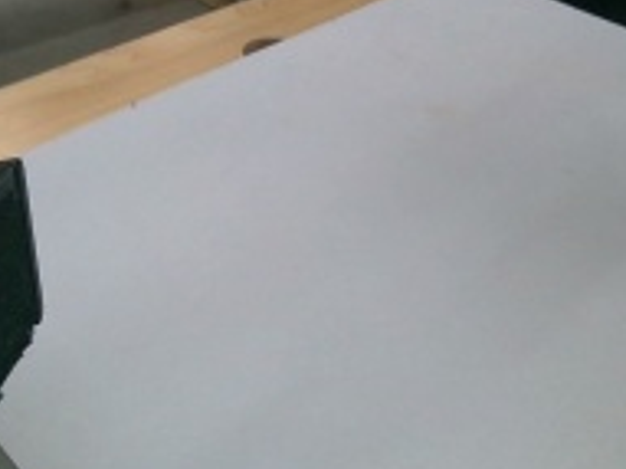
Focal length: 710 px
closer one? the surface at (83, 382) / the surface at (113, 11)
The surface at (83, 382).
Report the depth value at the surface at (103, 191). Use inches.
About 15.5 in.
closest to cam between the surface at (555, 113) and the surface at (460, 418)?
The surface at (460, 418).
